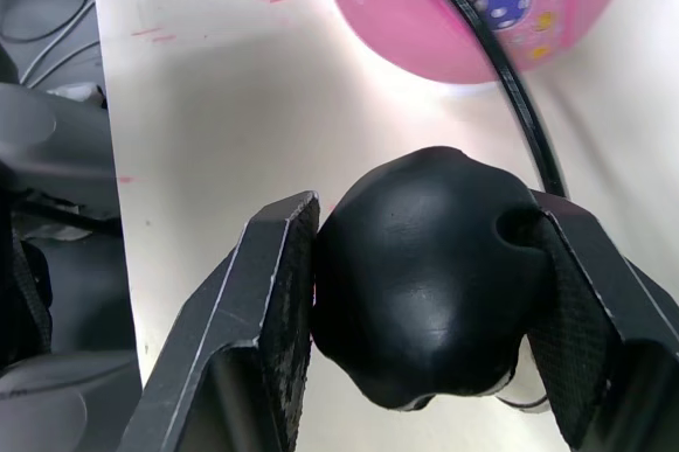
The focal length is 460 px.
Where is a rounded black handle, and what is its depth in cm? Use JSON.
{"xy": [431, 282], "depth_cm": 7.2}
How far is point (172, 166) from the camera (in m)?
0.295
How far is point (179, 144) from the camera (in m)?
0.301
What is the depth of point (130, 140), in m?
0.305
